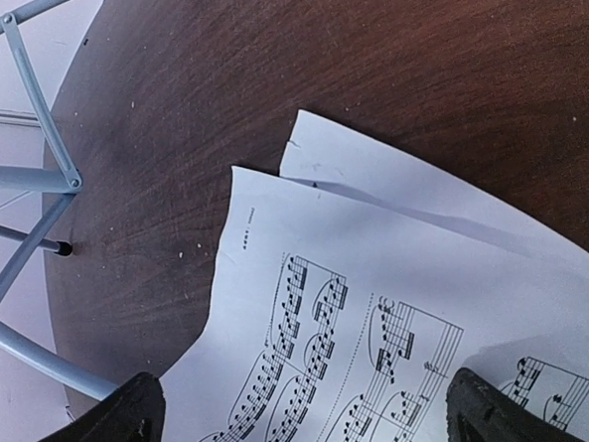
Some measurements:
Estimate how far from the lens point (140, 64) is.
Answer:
I'd say 25 centimetres.
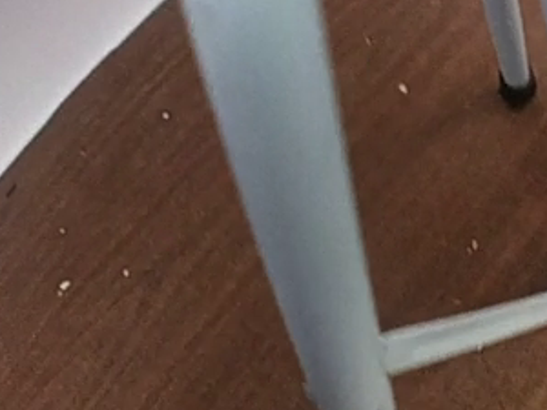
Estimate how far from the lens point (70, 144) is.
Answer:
I'd say 48 centimetres.
